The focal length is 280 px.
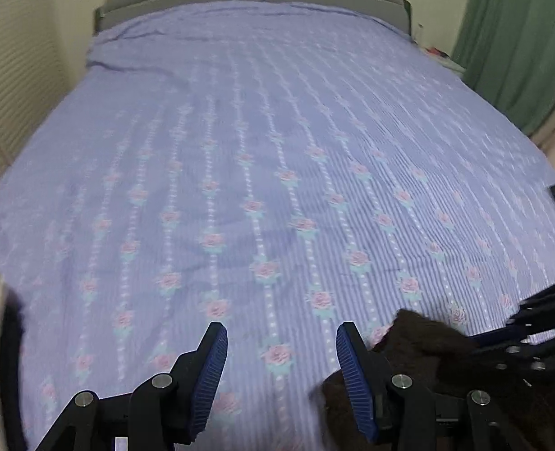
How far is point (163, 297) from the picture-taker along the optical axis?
256mm

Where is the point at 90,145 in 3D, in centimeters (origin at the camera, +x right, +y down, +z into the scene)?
(-35.6, -16.4, 42.7)

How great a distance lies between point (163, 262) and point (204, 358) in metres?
0.22

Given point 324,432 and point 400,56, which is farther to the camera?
point 400,56

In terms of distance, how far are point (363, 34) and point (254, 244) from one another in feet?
4.09

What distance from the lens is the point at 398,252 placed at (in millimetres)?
299

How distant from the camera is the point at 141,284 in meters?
0.26

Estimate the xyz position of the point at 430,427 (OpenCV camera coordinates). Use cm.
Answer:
(4.0, 5.1, 4.8)

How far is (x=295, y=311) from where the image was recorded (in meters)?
0.25

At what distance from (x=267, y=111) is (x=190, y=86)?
9.14 inches

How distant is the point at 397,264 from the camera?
290 millimetres

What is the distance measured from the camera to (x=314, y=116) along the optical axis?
471 millimetres

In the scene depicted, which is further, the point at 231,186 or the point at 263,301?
the point at 231,186

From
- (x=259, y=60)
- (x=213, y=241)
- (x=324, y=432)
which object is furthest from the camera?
(x=259, y=60)

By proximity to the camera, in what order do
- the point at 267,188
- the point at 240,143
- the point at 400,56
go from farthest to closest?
the point at 400,56 → the point at 240,143 → the point at 267,188

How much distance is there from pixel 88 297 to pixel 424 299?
376 mm

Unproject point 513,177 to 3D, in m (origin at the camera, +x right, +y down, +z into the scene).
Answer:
(0.528, -0.130, 0.448)

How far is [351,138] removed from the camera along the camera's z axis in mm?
434

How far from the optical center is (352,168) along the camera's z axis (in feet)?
1.26

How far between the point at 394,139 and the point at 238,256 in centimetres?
35.4

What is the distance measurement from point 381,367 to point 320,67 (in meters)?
0.76

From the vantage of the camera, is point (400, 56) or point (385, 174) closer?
point (385, 174)

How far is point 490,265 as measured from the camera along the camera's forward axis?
29.7cm
